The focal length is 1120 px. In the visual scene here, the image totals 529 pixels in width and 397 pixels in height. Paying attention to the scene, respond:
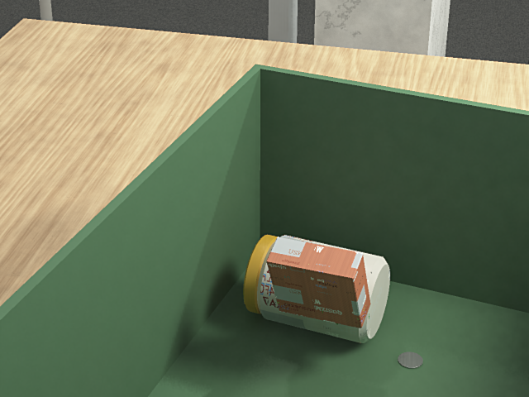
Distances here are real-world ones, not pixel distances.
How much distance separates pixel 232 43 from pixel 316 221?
2.076 feet

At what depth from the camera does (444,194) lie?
110.4cm

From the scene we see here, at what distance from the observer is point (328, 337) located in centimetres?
109.5

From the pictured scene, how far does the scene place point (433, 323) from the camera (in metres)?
1.114

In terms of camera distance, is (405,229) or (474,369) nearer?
(474,369)

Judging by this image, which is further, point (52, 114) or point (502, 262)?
point (52, 114)

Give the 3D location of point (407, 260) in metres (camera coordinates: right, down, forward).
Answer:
(0.149, 0.065, 1.158)

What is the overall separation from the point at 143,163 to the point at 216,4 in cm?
303.2

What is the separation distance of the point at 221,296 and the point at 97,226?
30.9 centimetres

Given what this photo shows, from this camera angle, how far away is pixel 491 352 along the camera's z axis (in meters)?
1.075

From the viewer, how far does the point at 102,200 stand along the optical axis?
4.349 ft

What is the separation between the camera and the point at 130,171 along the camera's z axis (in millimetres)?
1387

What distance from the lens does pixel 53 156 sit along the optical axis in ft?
4.657

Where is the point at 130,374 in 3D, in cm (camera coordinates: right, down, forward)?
(-11.7, 15.3, 97.1)

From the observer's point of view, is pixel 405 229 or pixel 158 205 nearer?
pixel 158 205

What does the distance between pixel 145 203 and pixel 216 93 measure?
674 mm

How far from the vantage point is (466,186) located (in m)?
1.090

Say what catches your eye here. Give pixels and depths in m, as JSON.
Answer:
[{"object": "coin", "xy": [410, 360], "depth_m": 1.061}]
